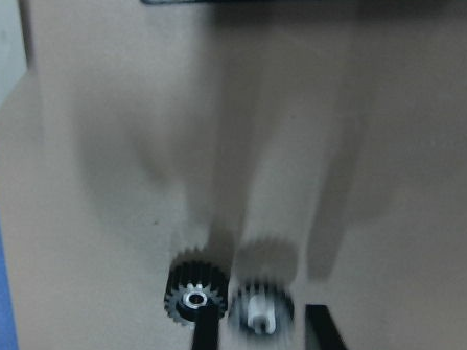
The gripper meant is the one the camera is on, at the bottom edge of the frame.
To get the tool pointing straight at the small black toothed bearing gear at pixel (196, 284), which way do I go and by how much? 2.1 centimeters to the left, 1.7 centimeters up
